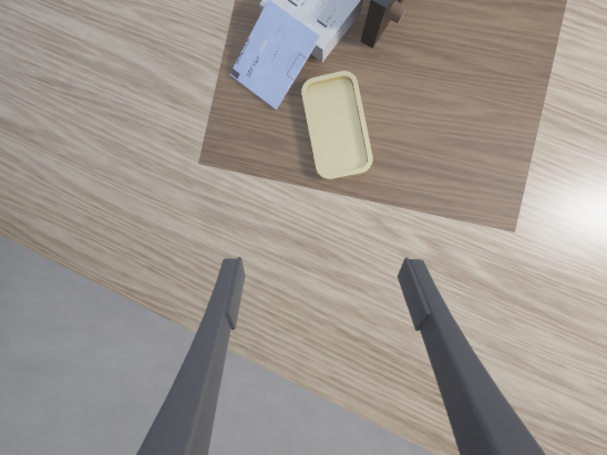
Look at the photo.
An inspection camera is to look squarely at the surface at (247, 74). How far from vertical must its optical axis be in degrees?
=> 17°
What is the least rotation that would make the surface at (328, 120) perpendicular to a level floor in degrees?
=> 90°
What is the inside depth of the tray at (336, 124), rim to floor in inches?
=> 0.3 inches
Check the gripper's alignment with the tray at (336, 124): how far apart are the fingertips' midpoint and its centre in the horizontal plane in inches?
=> 6.0 inches
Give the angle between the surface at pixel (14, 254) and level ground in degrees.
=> 90°
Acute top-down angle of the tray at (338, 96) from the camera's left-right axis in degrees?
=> 79°
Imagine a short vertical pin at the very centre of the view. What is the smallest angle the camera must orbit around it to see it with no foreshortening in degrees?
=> 86°
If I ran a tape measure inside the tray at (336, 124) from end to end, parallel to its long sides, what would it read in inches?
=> 5.3 inches
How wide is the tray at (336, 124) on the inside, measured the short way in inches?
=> 2.6 inches
